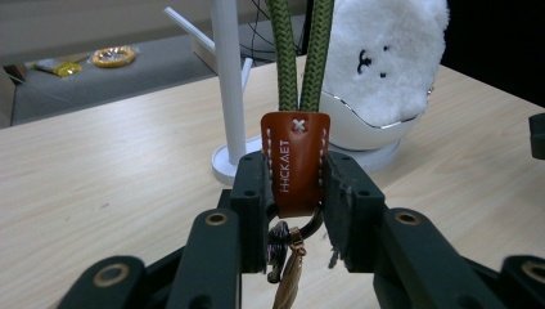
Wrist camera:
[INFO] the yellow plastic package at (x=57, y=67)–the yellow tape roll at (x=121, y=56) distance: 39.4 centimetres
